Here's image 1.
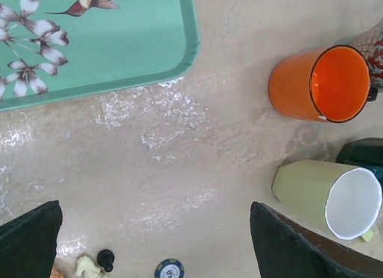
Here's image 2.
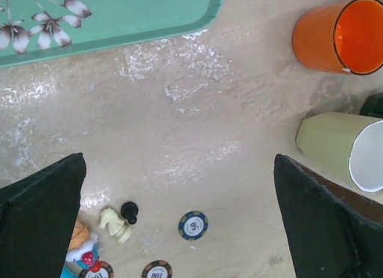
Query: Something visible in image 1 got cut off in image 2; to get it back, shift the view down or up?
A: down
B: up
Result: B
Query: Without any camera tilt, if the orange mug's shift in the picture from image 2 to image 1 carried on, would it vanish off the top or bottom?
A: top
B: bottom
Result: B
